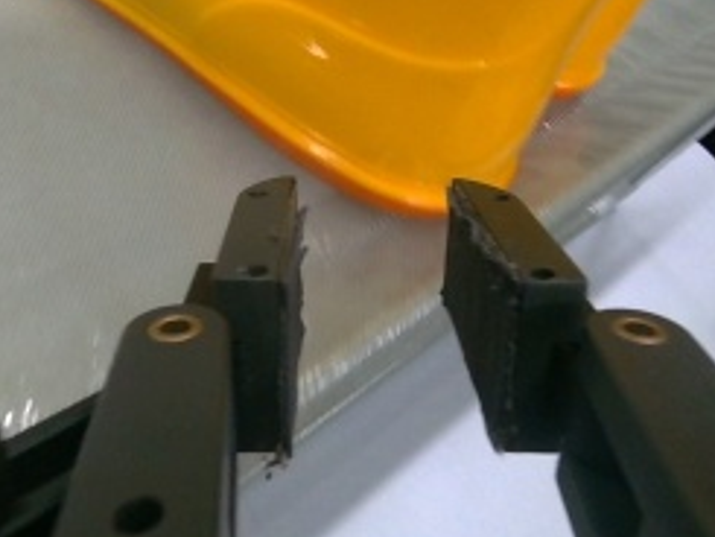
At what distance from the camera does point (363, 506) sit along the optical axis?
31.5cm

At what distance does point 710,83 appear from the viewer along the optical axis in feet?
0.757

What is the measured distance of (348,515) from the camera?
0.311 metres

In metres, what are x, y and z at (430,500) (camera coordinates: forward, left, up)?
(0.327, -0.037, -0.117)

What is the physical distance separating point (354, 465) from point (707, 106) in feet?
0.728

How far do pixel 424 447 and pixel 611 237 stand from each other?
214 mm

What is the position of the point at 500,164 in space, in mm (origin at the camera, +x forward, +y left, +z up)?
(185, -41, 30)

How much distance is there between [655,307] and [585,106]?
26.1cm

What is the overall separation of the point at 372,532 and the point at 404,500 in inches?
0.91

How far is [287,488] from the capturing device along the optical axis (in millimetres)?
307

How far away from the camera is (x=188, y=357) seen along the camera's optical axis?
70mm

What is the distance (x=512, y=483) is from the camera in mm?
346

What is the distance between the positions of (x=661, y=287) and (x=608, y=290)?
4.6cm

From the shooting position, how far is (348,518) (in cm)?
31.0

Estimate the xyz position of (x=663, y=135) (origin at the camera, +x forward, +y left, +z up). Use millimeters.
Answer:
(207, -99, 43)

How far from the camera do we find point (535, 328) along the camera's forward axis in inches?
3.14

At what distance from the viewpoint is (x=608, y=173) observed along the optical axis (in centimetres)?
19.0

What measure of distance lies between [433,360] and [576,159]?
0.191 metres
